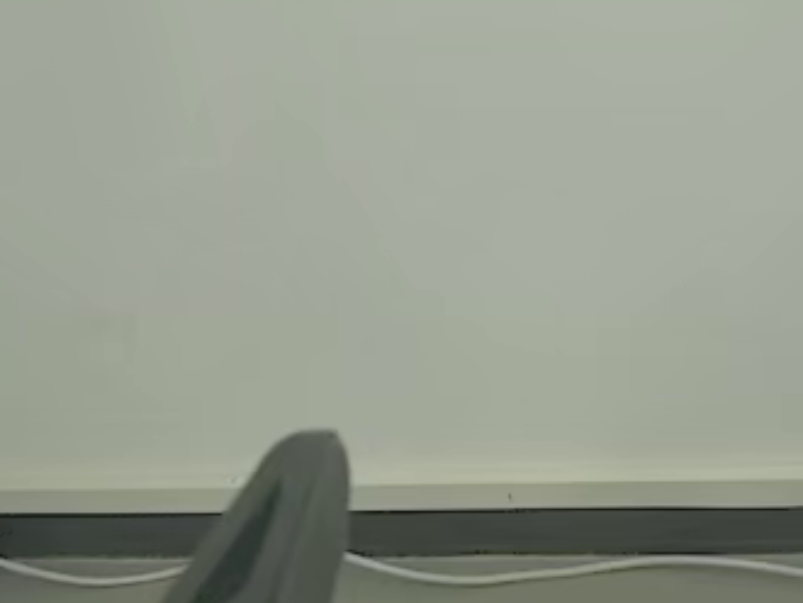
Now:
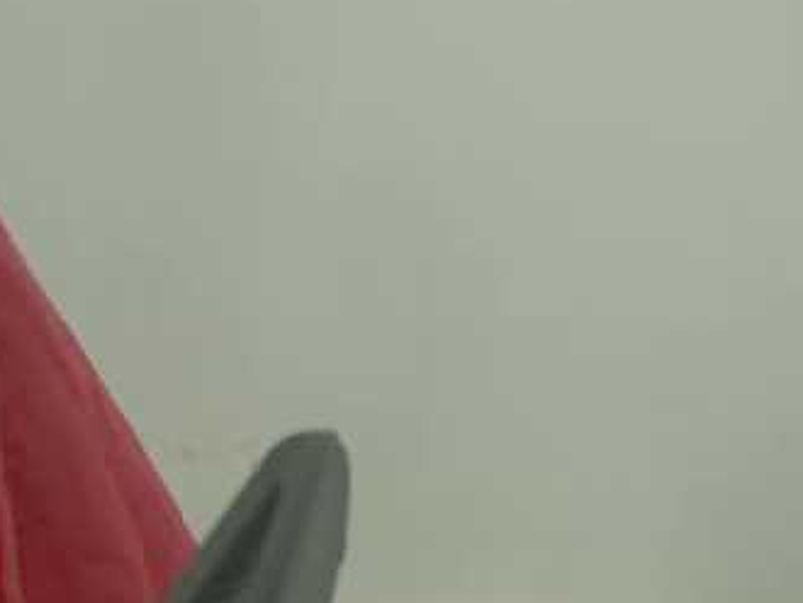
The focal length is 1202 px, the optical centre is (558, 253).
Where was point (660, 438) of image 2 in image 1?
[569, 282]
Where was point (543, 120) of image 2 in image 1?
out of view
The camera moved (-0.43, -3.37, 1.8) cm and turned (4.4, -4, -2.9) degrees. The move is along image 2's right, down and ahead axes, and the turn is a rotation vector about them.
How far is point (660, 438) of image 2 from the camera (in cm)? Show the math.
Same point in image 1: (569, 282)
Lens distortion: small
Without the rotation = (569, 282) rotated by (-4.4, 4, 2.9) degrees = (650, 378)
Parallax in y = 378 - 438 = -60 px
Pixels from centre = 378 - 253 = 125 px
Depth = (focal length × move down - pixels from centre × move ahead) / parallax = (1202 × (-3.37) - 125 × 1.8) / (-60) = (-4050.74 - 225) / (-60) = -4275.74 / (-60) = 71.3 cm
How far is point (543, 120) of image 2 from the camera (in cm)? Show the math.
Same point in image 1: out of view, so can't triangulate
Estimated depth ≈ 63.1 cm
